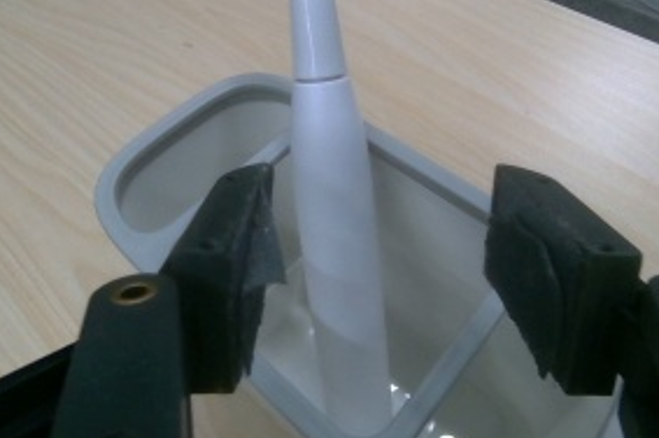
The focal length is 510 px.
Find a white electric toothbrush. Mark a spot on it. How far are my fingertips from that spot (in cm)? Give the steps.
Where the fingertips would meet: pixel (374, 197), depth ≈ 11.2 cm
White electric toothbrush: pixel (331, 238), depth ≈ 14.9 cm
Ahead = object depth − fingertip depth = 14.9 − 11.2 = 3.7 cm
Right of the fingertips ≈ -1.0 cm
Down from the fingertips ≈ 1.4 cm
Distance = √(ahead² + right² + down²) = √(3.7² + (-1.0)² + 1.4²) = 4.1 cm
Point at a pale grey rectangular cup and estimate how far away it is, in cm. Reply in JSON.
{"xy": [122, 178], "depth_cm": 15.2}
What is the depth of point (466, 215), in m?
0.147
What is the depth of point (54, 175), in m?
0.292
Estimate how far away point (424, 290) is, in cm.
17.7
